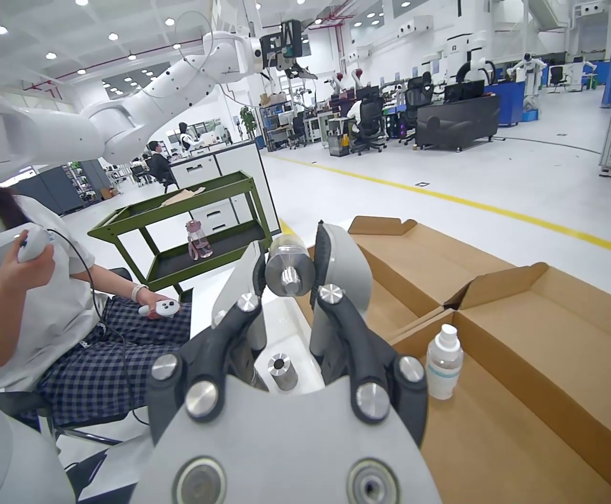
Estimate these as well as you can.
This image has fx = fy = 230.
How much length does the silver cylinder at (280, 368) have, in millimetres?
Approximately 63 mm

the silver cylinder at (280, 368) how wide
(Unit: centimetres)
Approximately 3.5 cm

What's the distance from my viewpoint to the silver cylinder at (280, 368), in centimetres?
Approximately 37.2 cm

